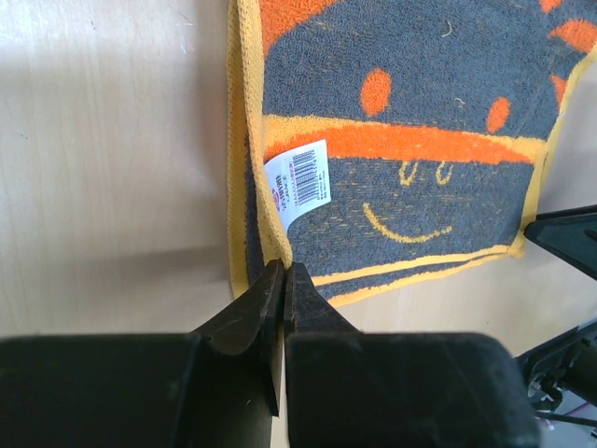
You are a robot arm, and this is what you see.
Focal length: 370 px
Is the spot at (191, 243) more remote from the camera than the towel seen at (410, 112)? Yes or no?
No

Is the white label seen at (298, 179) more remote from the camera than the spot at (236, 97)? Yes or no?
Yes

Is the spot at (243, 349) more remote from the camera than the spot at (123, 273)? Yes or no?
No

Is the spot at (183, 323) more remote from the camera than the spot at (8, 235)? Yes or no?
Yes

